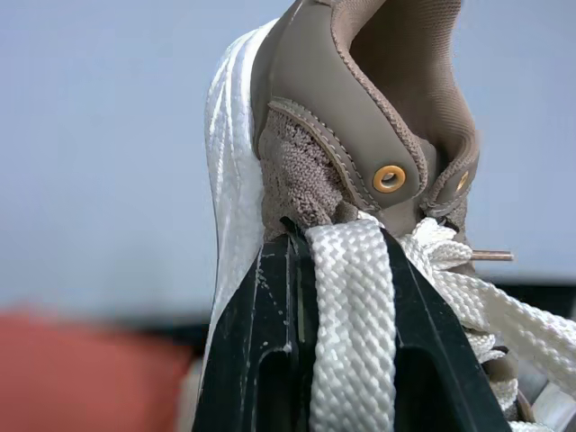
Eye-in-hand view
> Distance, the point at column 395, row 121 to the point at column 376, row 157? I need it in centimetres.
About 1.0 centimetres apart.
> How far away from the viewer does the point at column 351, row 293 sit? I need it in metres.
I'd say 0.065 metres.
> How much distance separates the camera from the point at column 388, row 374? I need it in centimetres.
Approximately 5.7 centimetres.
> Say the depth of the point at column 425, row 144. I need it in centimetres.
Looks like 11.7 centimetres.
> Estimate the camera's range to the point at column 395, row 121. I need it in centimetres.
It's roughly 8.6 centimetres from the lens.
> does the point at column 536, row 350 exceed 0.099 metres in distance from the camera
Nope.
